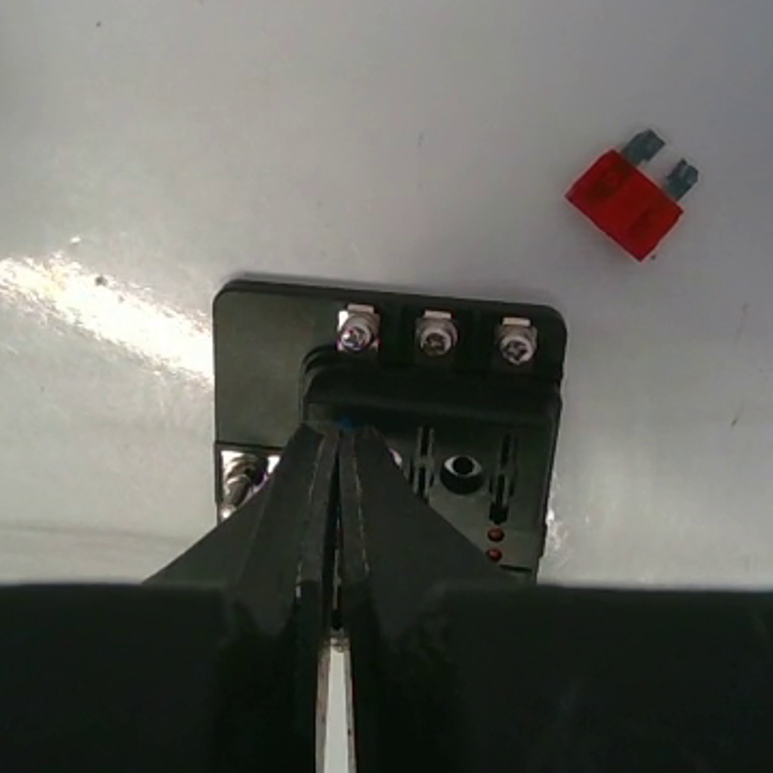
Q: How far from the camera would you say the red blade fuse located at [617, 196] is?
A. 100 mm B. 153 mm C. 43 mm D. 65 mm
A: B
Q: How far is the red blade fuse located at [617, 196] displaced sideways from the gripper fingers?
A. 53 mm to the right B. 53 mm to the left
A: A
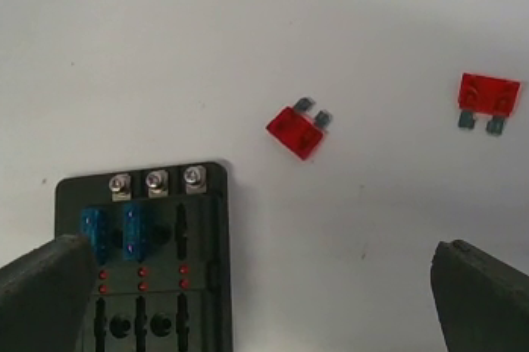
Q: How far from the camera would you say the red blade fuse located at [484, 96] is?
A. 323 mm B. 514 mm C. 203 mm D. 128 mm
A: C
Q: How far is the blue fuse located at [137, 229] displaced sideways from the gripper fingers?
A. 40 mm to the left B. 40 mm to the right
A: A
